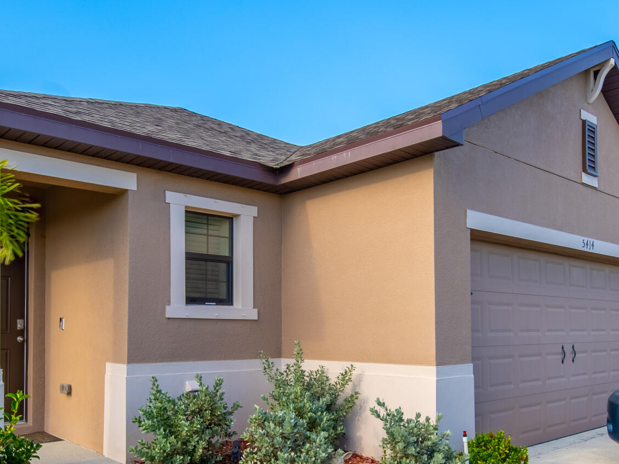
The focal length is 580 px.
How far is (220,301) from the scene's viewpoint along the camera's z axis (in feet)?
24.4

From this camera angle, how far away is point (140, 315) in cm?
650

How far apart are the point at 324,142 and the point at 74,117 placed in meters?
3.46

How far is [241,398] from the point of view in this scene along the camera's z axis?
7.18 metres

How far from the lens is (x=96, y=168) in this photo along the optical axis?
258 inches

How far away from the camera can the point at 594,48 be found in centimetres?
860

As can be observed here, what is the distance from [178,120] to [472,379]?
6213 mm

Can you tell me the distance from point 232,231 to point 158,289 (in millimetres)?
1379

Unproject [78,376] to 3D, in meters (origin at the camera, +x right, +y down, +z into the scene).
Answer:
(-2.92, 1.89, 7.13)

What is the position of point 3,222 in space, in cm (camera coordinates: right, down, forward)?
(-177, -1, 340)

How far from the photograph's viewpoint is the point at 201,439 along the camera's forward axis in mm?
5799

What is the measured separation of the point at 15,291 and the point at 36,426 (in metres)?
1.95

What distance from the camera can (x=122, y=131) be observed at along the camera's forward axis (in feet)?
21.4

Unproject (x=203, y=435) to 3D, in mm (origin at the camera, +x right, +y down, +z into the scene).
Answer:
(-1125, 2211, 5879)

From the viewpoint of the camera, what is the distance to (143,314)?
652 cm

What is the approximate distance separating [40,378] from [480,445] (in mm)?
6072

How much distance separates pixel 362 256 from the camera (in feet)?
22.8
